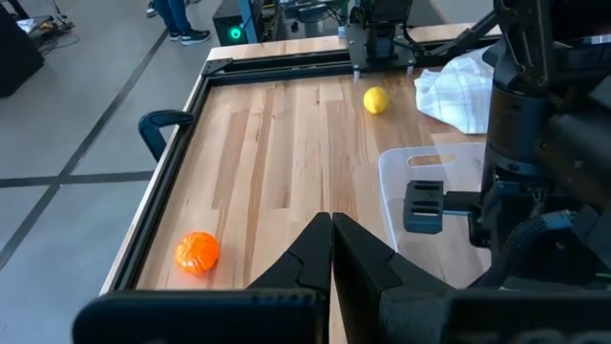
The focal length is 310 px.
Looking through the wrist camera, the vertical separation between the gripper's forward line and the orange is 0.150 m down.
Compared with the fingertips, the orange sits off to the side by 0.140 m left.
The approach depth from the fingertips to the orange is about 0.214 m.
